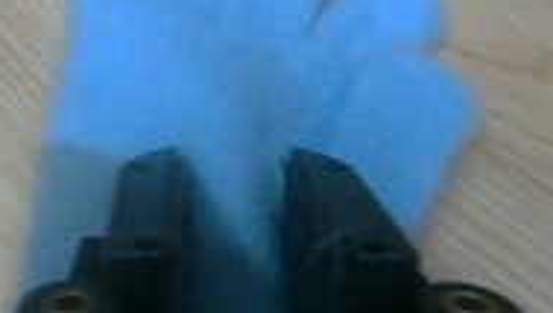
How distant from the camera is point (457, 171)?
12.3 cm

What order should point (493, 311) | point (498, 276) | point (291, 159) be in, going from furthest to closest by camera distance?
point (498, 276) → point (291, 159) → point (493, 311)

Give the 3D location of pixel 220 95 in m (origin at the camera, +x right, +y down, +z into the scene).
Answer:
(-0.009, -0.010, 0.101)

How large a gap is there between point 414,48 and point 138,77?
47mm

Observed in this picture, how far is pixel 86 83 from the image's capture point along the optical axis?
0.103 m

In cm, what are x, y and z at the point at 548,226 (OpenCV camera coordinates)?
(4.8, 1.3, 12.2)

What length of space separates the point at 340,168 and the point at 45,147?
5.8 centimetres

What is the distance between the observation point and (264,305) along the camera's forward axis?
8.8 cm

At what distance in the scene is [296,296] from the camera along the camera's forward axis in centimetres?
8.6

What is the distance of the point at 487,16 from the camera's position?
0.468ft

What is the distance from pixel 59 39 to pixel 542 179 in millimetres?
98

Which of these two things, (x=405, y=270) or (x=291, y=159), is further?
(x=291, y=159)

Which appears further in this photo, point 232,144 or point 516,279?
point 516,279

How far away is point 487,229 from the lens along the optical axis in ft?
0.396

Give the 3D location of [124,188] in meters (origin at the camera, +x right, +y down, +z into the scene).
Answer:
(-0.020, 0.004, 0.081)

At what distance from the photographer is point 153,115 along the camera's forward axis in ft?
0.322

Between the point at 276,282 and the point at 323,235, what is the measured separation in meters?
0.016

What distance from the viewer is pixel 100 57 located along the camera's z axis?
4.14 inches

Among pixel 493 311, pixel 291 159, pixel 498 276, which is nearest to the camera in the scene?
pixel 493 311

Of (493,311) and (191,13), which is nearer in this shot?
(493,311)

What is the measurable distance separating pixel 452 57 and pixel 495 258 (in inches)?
1.67

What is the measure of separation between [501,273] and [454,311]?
0.051 meters

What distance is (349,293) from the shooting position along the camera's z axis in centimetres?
7.1
